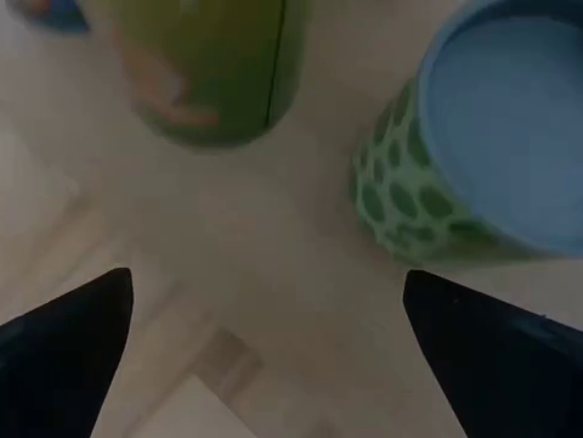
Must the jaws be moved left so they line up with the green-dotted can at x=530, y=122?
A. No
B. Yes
A. No

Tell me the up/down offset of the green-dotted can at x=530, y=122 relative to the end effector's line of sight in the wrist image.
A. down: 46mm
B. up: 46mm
B. up: 46mm

